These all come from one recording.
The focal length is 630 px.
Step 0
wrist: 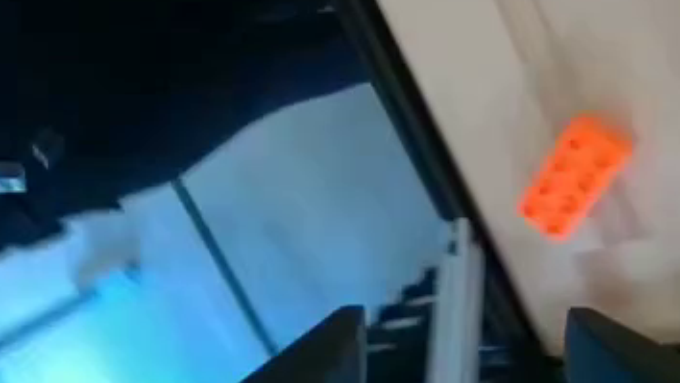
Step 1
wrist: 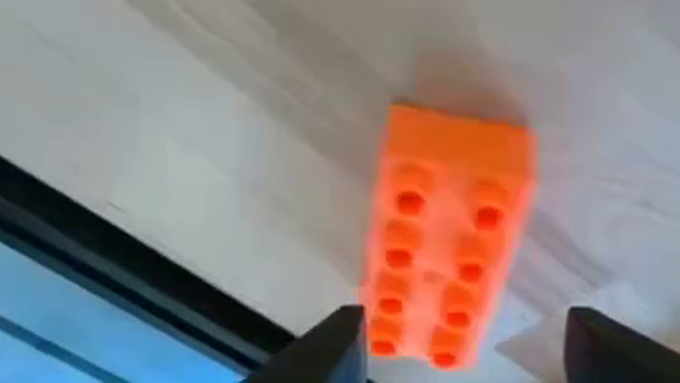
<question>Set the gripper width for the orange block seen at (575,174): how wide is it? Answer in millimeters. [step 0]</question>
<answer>37 mm</answer>
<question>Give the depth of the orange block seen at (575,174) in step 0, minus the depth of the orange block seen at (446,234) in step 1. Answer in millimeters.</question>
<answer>178 mm</answer>
